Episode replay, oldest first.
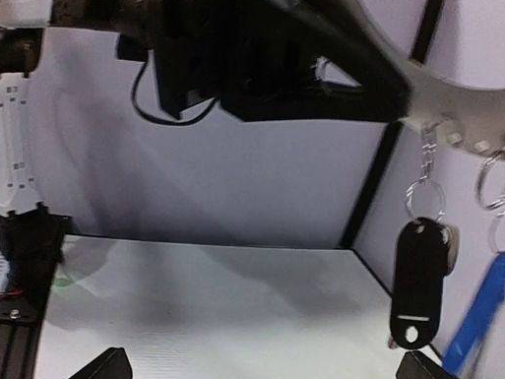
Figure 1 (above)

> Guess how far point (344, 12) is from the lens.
About 0.119 metres.
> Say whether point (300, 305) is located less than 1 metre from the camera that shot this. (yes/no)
Yes.
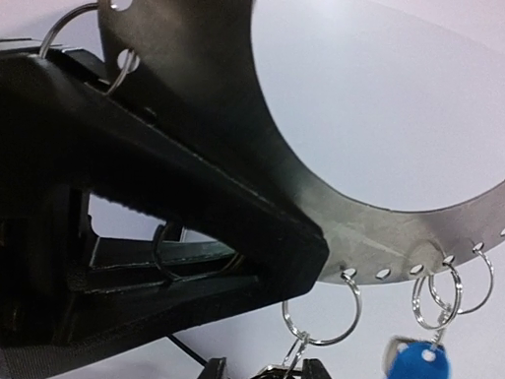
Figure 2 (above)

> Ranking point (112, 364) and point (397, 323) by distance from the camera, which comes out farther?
Point (112, 364).
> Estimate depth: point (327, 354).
About 0.544 metres.
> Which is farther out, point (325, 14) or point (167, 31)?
Point (325, 14).
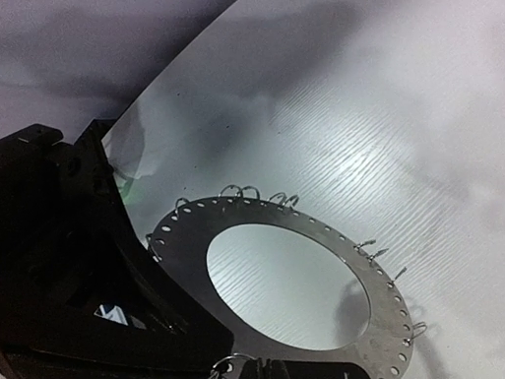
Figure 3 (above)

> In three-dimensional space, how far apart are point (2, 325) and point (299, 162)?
About 0.334 metres.
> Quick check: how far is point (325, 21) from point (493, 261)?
About 0.359 metres.
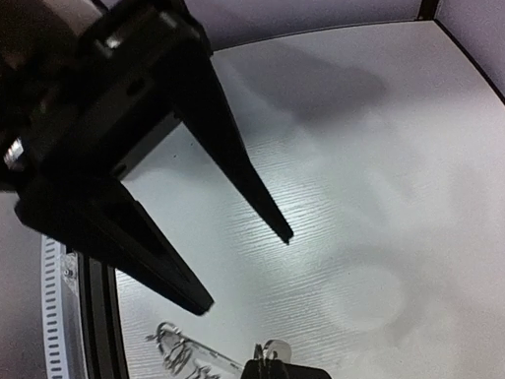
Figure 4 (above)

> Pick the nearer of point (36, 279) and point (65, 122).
Point (65, 122).
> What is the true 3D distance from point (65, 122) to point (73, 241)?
About 0.040 metres.
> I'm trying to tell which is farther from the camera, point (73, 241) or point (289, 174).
Point (289, 174).
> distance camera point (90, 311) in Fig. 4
About 0.394 metres.
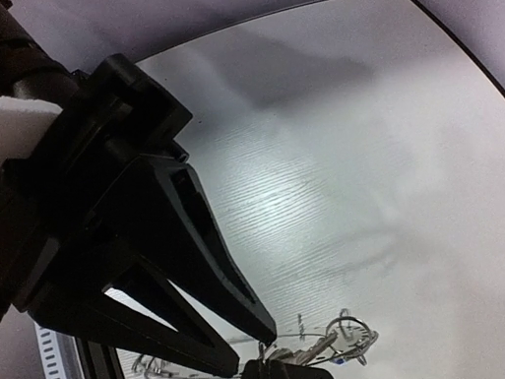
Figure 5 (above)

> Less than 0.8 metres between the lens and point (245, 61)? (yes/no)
Yes.
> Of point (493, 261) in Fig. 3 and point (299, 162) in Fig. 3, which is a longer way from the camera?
Point (299, 162) in Fig. 3.
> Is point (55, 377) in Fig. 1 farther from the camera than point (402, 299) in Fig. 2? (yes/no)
No.
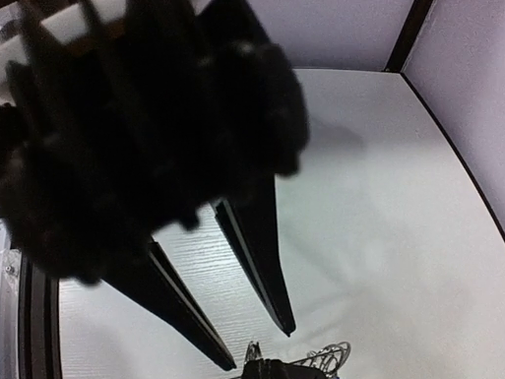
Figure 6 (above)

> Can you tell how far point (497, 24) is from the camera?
About 0.467 metres.
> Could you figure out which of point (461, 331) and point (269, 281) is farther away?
Point (461, 331).
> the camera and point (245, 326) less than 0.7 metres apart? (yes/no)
Yes.
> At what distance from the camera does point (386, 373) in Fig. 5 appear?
About 0.316 metres.
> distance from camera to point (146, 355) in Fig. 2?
About 0.650 metres.
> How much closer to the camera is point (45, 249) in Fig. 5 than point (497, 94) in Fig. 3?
0.199 metres.
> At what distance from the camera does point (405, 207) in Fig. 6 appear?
About 0.494 metres.
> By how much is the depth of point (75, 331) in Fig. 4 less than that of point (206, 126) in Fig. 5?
0.115 metres.
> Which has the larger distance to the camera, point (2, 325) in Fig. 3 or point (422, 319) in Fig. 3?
Point (422, 319) in Fig. 3.
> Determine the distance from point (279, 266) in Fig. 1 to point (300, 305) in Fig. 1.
About 0.126 metres.
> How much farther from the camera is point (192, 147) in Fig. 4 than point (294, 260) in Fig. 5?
0.114 metres.
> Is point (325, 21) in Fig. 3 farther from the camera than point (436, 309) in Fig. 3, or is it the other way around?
Point (325, 21) in Fig. 3.
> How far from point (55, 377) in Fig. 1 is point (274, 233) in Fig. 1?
About 0.622 metres.
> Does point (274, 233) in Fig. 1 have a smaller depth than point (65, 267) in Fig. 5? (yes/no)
No.
